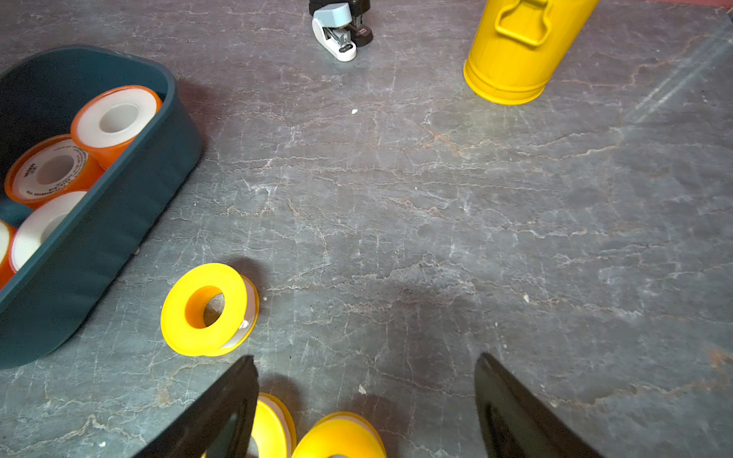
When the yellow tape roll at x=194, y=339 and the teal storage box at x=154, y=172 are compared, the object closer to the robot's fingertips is the yellow tape roll.
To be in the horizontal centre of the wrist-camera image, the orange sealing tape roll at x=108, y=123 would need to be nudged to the right.
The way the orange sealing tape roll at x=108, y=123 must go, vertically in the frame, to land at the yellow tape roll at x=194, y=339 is down.
